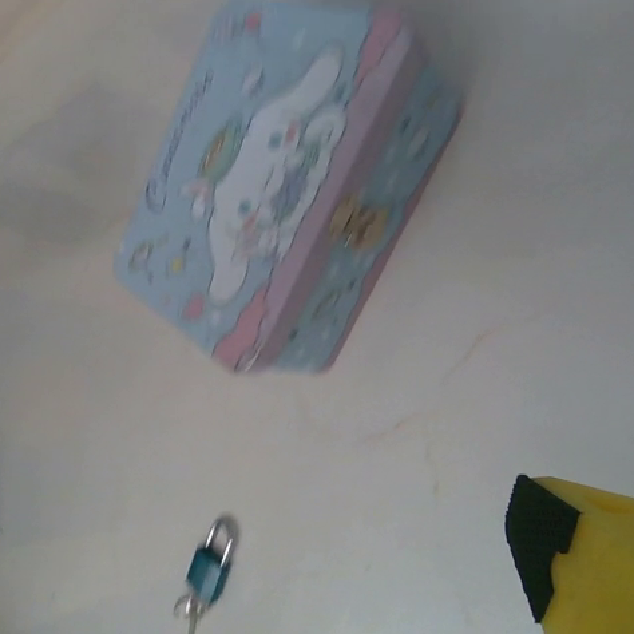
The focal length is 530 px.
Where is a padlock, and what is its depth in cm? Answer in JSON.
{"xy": [207, 574], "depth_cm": 32.3}
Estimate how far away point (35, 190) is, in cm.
55.6
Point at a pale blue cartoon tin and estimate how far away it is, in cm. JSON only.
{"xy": [317, 118], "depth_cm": 23.6}
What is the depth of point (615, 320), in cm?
21.6
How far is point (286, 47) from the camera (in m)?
0.254
